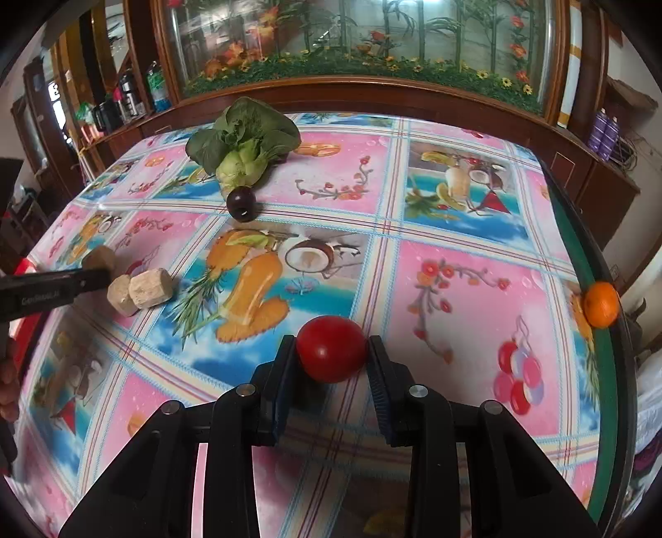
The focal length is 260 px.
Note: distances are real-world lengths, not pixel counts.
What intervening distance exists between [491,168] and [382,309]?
21.0 centimetres

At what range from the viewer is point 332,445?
98 mm

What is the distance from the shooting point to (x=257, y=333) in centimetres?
13.6

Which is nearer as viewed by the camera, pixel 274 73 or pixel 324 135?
pixel 324 135

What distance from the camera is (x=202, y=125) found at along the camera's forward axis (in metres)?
0.351

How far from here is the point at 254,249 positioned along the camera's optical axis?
177mm

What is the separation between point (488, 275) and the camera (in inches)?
5.96

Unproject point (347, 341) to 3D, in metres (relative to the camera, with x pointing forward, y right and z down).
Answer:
(0.100, 0.008, 0.026)

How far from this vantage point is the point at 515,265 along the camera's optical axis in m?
0.155

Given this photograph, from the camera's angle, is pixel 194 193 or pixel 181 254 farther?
pixel 194 193

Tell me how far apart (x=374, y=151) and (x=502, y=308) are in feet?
0.641

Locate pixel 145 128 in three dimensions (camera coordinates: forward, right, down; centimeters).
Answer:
(92.3, -98.5, -79.4)

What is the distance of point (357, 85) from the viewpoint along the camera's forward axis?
0.765m

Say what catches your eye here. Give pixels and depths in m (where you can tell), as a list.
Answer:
- fruit-print cloth (435, 248): 0.169 m
- leafy green vegetable (244, 145): 0.206 m
- red tomato (332, 349): 0.098 m
- dark plum (242, 203): 0.183 m
- orange (602, 304)

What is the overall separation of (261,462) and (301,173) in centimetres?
24.0

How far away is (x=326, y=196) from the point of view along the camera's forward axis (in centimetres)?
21.2

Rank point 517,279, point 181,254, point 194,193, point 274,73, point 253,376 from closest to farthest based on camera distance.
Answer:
point 253,376 < point 517,279 < point 181,254 < point 194,193 < point 274,73

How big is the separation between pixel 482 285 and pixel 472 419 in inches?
4.34
